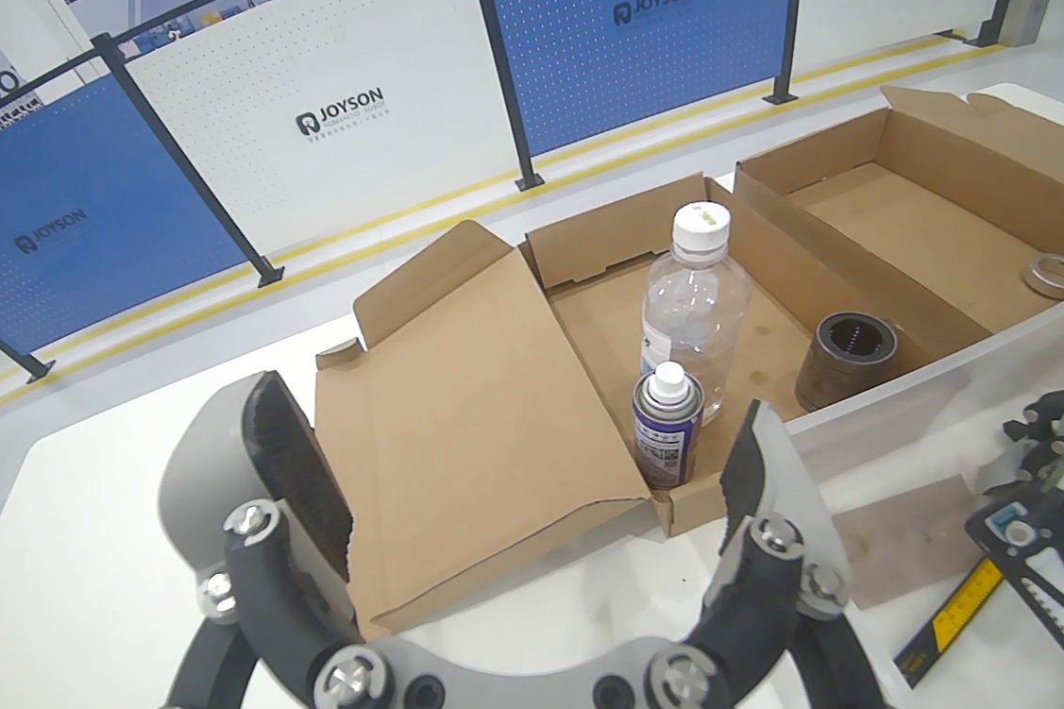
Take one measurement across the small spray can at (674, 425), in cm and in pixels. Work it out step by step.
Physical span ≈ 4.0 cm
Edges: (634, 425), (700, 425)
Span in the image = 700 − 634 = 66 px
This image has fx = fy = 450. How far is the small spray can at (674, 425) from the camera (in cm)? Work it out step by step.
Depth = focal length × physical span / span in the image = 450 × 4.0 / 66 = 27.3 cm
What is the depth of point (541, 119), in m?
2.235
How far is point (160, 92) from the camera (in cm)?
175.9
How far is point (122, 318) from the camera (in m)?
2.447
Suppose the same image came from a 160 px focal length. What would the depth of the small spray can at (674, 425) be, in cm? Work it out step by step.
Depth = focal length × physical span / span in the image = 160 × 4.0 / 66 = 9.7 cm
